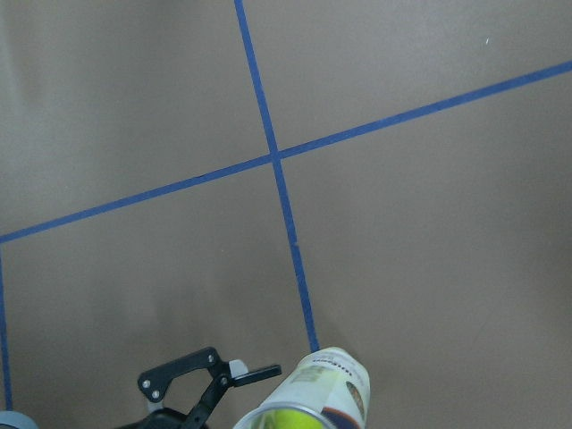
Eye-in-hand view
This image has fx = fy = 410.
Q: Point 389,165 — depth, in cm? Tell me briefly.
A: The depth of point 389,165 is 44.2cm.
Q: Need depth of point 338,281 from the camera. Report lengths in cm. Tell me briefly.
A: Relative to the camera, point 338,281 sits at a depth of 43.8cm.
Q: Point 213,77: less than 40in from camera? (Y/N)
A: Y
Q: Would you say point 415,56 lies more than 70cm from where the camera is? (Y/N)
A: N
